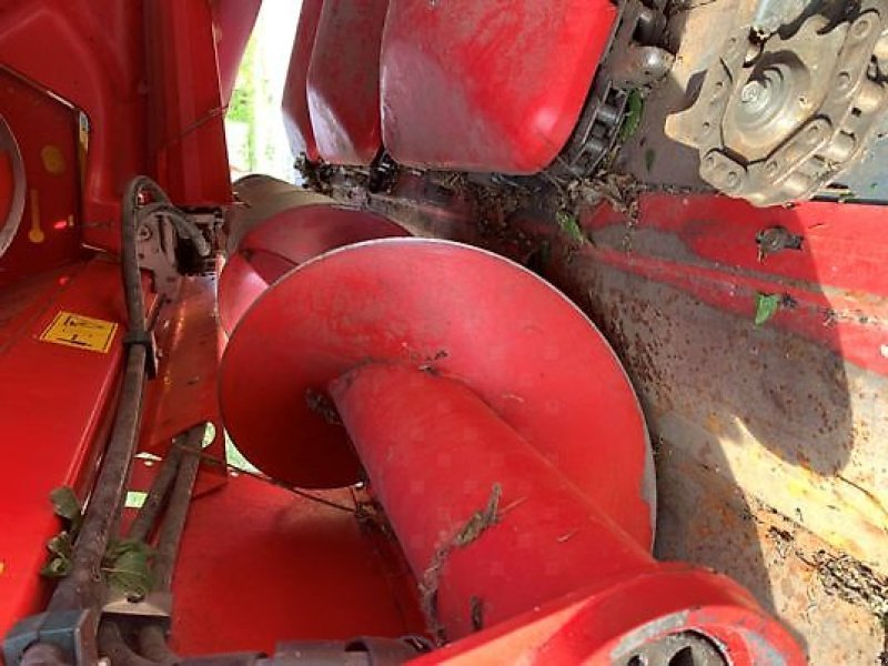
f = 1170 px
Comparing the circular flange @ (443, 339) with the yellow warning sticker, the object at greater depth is the yellow warning sticker.
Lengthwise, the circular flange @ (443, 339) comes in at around 0.5 metres.
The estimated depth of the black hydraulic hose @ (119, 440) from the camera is 1.3 metres.
